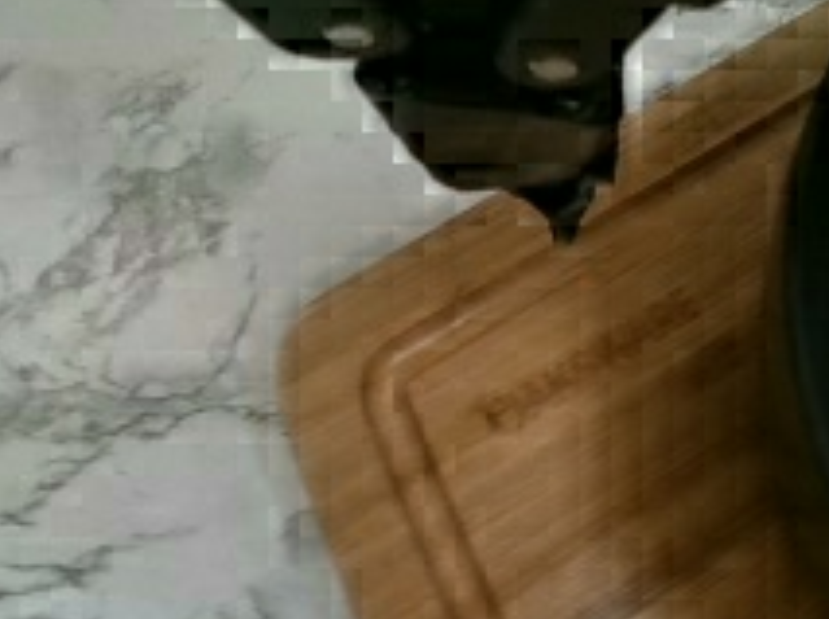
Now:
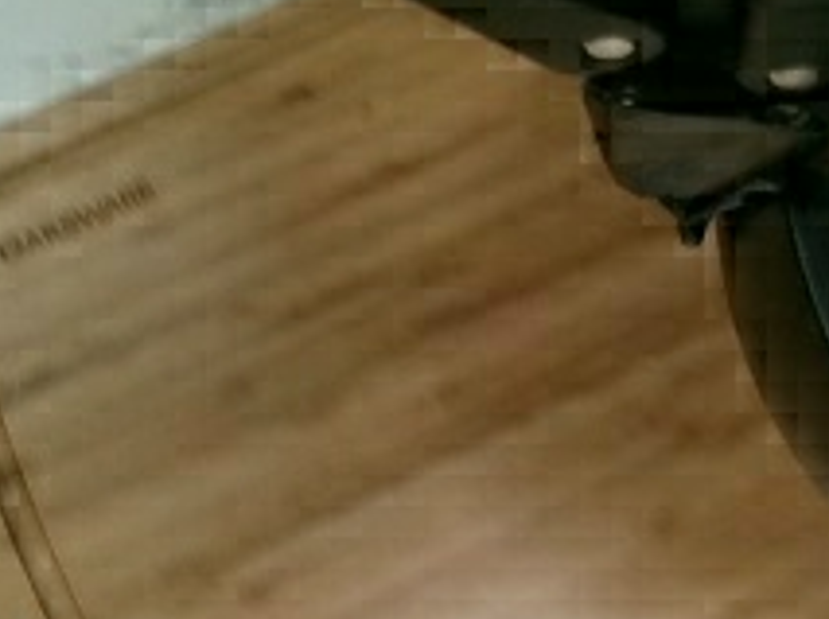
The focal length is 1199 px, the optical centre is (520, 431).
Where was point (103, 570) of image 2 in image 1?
out of view
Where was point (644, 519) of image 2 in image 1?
out of view
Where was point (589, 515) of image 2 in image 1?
out of view
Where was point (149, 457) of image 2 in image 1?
out of view
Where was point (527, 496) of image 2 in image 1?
out of view
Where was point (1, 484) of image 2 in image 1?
out of view
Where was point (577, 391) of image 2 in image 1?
out of view
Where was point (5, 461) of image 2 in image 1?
out of view
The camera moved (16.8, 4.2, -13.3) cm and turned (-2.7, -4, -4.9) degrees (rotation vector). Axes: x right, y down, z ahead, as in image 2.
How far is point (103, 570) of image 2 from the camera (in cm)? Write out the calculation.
In image 1: out of view, so can't triangulate
Depth by eye: about 34.8 cm
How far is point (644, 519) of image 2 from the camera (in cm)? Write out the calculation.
In image 1: out of view, so can't triangulate
Depth by eye: about 35.9 cm
